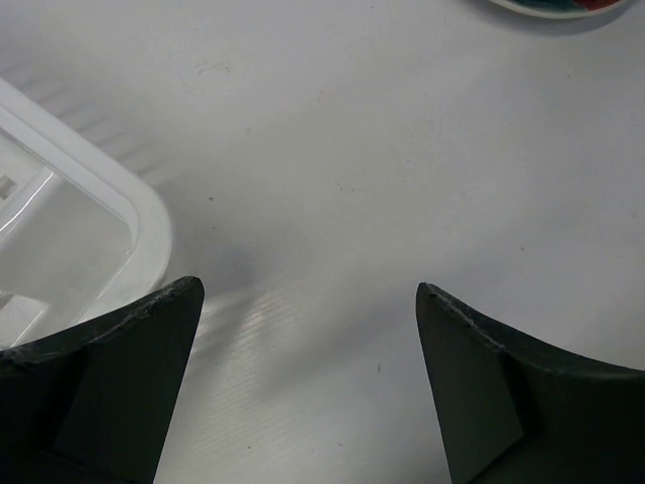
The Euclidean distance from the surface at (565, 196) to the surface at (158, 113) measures 0.334 m.
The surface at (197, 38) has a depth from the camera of 0.329 m.
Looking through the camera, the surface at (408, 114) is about 0.325 m away.
